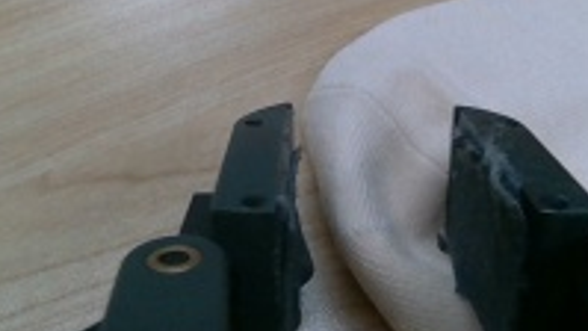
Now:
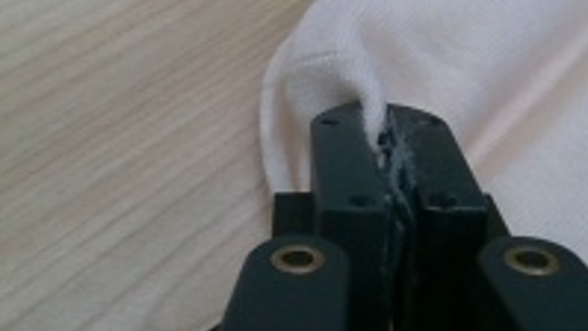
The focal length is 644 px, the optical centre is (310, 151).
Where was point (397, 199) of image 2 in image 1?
on the gripper
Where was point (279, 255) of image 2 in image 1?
on the gripper
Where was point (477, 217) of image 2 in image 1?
on the gripper
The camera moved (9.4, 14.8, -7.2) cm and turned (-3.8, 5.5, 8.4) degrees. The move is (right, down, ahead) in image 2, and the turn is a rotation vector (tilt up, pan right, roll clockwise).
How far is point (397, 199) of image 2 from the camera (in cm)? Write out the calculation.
Match in image 1: it moves with the camera, so can't triangulate
Depth ≈ 8.7 cm
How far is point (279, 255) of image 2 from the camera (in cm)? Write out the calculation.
Match in image 1: it moves with the camera, so can't triangulate
Depth ≈ 7.5 cm
